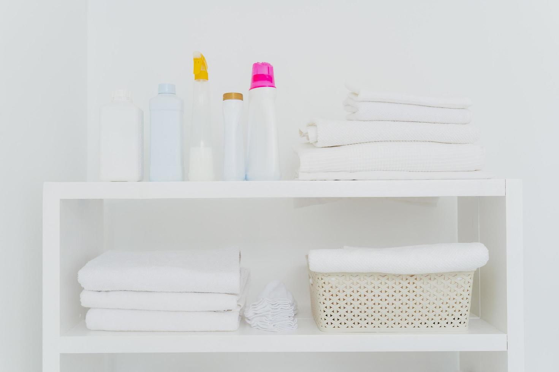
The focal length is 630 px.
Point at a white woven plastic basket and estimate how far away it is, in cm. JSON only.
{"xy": [390, 302], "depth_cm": 130.4}
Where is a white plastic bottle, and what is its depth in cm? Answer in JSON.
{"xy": [200, 125], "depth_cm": 134.9}
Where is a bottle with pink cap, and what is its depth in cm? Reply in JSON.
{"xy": [263, 125], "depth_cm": 135.0}
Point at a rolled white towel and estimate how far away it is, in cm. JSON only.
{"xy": [401, 259], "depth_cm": 126.6}
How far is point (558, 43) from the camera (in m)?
1.649
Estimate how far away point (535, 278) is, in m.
1.625
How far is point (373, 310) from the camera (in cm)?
131.0
